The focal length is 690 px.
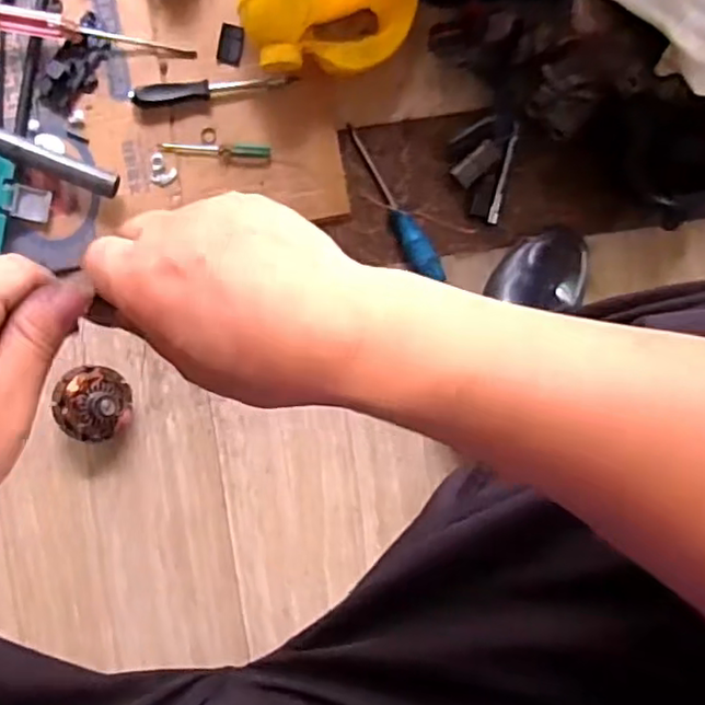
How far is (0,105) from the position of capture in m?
0.680

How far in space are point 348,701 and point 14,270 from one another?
0.322 m

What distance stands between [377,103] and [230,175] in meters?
0.179

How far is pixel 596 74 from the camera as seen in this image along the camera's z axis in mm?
692

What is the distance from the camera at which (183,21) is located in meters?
0.707

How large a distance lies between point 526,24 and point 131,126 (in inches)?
16.46

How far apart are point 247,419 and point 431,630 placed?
38.6 centimetres

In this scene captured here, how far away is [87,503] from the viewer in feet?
2.361

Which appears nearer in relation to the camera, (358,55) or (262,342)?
(262,342)

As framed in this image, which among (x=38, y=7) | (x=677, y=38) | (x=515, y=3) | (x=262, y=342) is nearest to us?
(x=262, y=342)

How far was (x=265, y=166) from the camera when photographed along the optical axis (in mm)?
731

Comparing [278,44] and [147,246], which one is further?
[278,44]

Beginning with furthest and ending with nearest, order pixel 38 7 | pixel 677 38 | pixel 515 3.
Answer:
pixel 515 3 > pixel 38 7 > pixel 677 38

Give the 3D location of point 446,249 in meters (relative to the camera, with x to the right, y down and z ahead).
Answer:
(0.096, -0.115, 0.798)

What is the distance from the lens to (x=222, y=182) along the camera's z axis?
0.721 metres

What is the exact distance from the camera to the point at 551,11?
735 mm

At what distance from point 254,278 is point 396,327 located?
0.175ft

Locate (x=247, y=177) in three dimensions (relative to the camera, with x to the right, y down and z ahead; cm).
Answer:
(-11.6, -18.5, 72.8)

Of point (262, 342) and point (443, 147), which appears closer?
point (262, 342)

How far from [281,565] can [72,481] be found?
249 mm

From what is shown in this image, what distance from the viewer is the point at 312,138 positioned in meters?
0.733

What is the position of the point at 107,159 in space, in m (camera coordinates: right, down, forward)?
(-0.260, -0.204, 0.697)

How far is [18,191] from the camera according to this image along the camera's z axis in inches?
26.22
